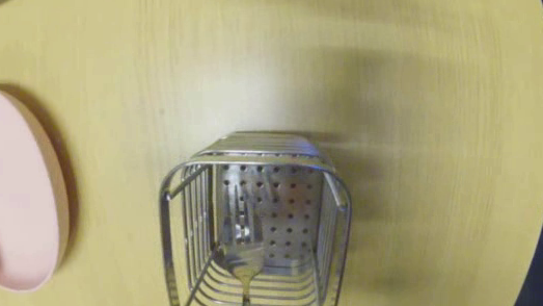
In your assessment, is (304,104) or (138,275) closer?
(304,104)

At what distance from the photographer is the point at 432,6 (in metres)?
0.203

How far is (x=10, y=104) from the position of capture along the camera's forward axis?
0.198 meters

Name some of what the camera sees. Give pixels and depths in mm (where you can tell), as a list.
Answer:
- wire cutlery holder [253,240]
- table [419,85]: 215 mm

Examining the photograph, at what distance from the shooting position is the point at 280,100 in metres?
0.221

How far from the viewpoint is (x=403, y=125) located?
0.721 ft

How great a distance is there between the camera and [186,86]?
0.726 feet

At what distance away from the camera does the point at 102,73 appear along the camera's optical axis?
22.0cm

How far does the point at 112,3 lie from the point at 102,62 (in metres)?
0.056

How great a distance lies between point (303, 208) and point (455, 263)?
0.145 m

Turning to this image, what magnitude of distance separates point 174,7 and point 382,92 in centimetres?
15.9

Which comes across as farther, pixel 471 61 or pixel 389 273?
pixel 389 273

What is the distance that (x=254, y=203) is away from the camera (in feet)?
0.725

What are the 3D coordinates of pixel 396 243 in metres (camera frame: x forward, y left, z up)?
(0.232, -0.095, -0.075)

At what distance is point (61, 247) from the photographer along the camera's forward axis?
21.7cm

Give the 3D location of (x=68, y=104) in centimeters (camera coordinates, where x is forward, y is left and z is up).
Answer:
(22.4, 15.6, 5.0)

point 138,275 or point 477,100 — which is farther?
point 138,275

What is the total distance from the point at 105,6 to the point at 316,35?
6.31 inches
